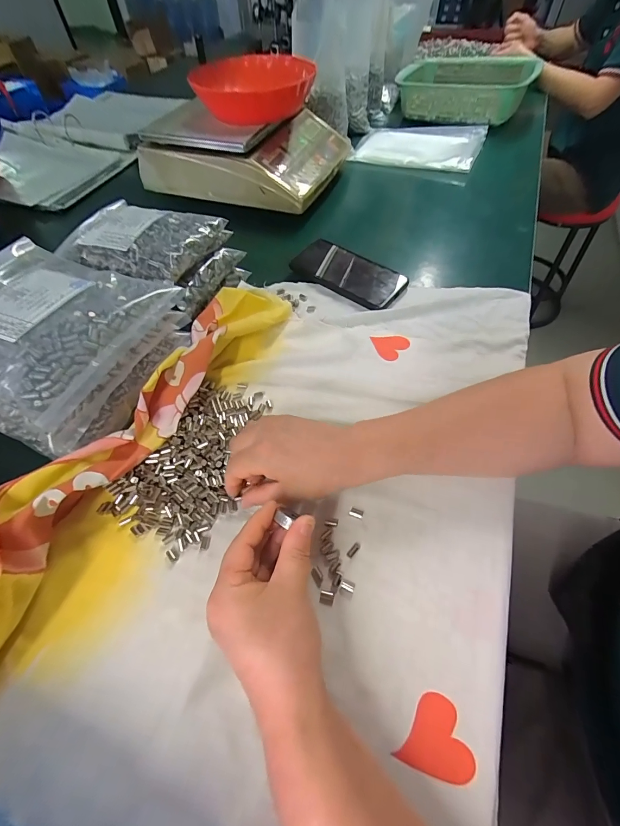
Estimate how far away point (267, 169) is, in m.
0.621
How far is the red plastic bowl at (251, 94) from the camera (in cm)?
60.9
